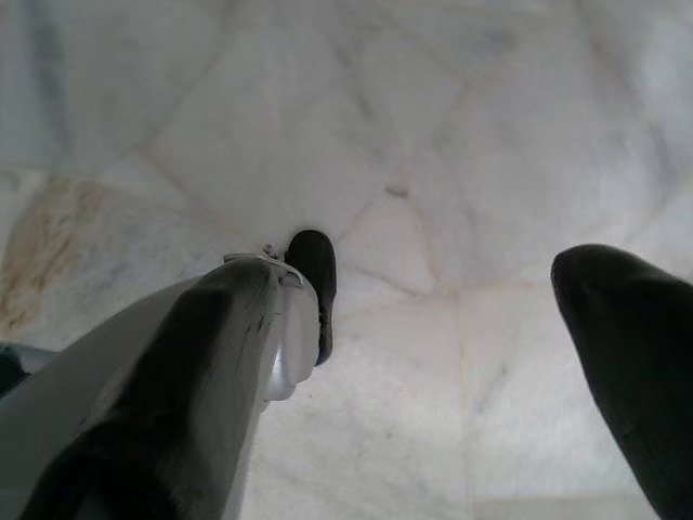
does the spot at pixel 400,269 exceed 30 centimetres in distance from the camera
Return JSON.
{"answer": true}
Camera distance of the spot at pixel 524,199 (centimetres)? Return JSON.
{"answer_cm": 60.1}
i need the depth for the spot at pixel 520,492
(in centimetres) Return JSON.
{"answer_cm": 63.3}
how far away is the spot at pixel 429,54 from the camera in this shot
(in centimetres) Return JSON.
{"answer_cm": 58.7}
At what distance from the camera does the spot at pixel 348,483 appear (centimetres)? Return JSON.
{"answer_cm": 65.3}
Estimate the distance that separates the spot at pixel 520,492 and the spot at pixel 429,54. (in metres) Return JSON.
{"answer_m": 0.632}
